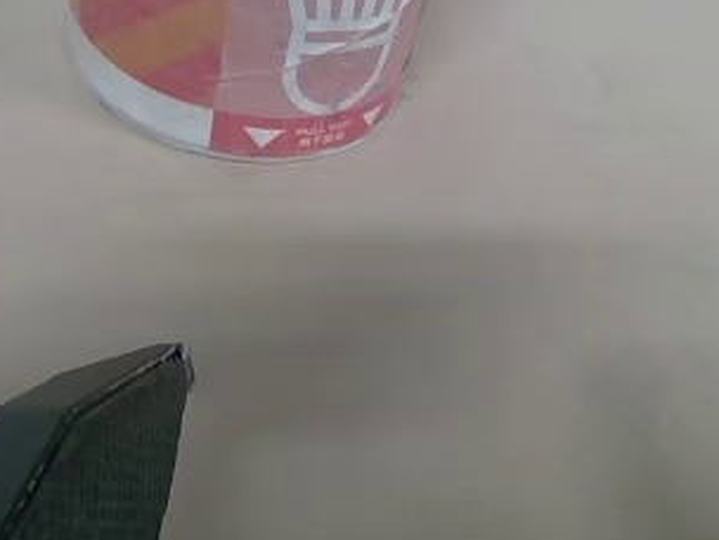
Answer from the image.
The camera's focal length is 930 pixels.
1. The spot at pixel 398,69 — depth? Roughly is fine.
Its depth is about 0.17 m.
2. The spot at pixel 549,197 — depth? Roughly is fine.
Its depth is about 0.17 m.
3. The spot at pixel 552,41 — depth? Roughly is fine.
Its depth is about 0.20 m.
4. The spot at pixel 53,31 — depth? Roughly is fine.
Its depth is about 0.17 m.
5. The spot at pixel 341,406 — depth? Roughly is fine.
Its depth is about 0.13 m.
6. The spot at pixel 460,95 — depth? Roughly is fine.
Its depth is about 0.18 m.
